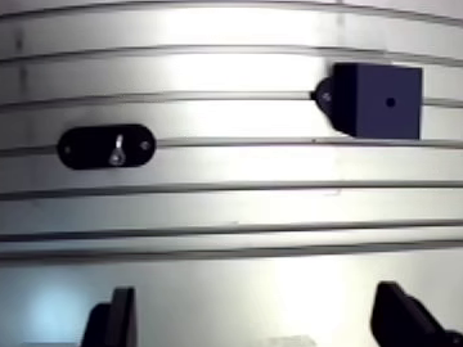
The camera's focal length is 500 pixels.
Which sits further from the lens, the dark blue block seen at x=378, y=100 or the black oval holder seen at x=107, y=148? Comparing the dark blue block seen at x=378, y=100 and the black oval holder seen at x=107, y=148, the more distant object is the black oval holder.
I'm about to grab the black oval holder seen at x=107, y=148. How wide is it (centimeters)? The black oval holder seen at x=107, y=148 has a width of 4.5 centimetres.
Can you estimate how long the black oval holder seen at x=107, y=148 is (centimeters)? The maximum extent of the black oval holder seen at x=107, y=148 is roughly 10.4 centimetres.
